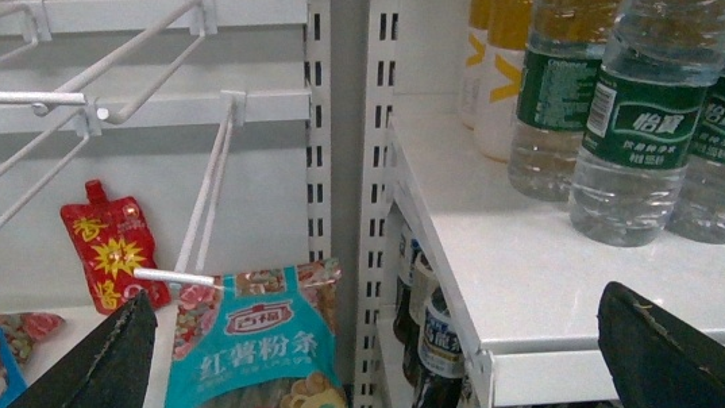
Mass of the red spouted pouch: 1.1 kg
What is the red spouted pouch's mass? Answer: The red spouted pouch has a mass of 1.1 kg.
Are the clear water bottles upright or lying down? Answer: Upright
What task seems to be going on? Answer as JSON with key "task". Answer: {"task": "handling goods on store shelves"}
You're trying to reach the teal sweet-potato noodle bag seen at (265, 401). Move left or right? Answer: left
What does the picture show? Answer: A gripper's view of white store shelving, with packaged food by wire hooks on the left and bottles on shelves on the right.
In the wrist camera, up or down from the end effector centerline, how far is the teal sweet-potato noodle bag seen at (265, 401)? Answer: down by 344 millimeters
